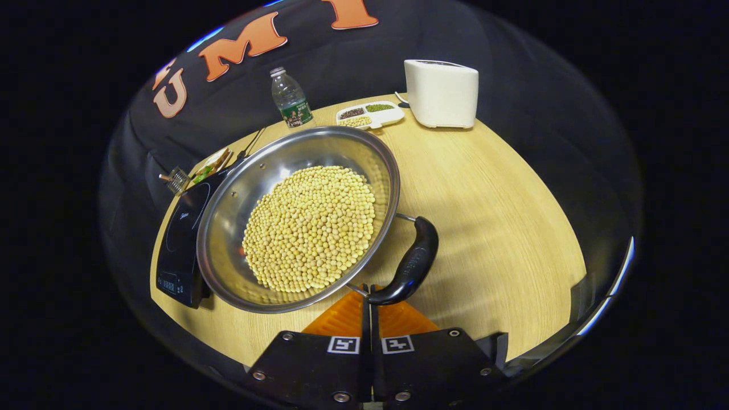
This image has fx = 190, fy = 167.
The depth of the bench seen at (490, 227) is 17 centimeters.
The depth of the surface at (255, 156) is 23 centimeters.
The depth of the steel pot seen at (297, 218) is 21 centimeters.
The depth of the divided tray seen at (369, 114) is 36 centimeters.
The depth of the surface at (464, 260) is 16 centimeters.
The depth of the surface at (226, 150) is 42 centimeters.
